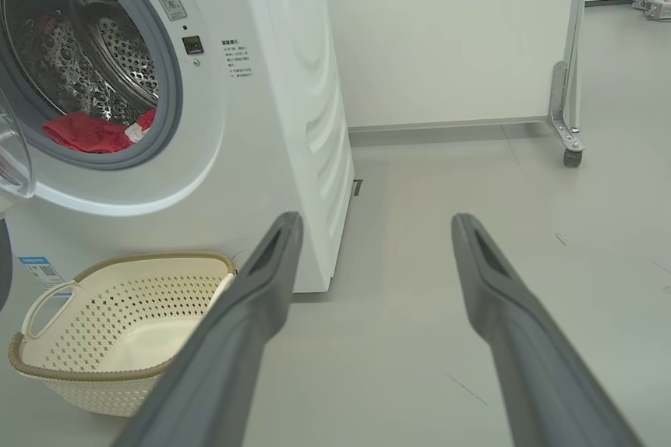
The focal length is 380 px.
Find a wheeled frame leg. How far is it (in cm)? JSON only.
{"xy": [558, 93], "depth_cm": 102.5}
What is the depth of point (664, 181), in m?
0.894
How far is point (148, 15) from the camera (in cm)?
44.9
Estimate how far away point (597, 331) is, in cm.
59.9
